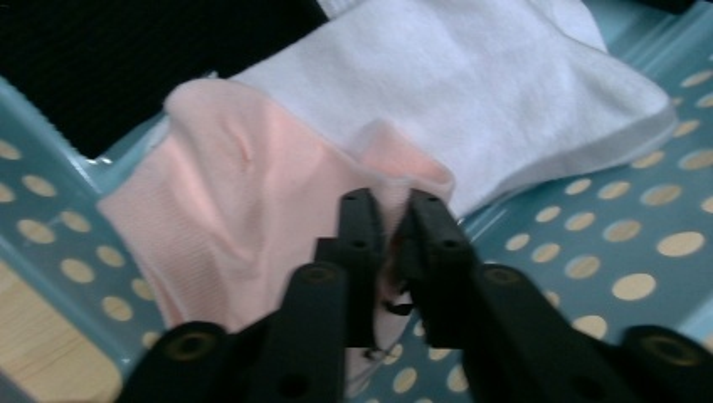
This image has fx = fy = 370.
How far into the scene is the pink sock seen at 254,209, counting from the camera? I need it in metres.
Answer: 0.106
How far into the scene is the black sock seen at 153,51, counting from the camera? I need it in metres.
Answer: 0.126
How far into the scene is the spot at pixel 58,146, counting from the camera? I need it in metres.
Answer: 0.128
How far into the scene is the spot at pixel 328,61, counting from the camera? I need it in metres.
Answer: 0.120
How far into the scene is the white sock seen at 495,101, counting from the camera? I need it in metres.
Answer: 0.120
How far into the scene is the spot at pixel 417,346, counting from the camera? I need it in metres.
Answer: 0.123
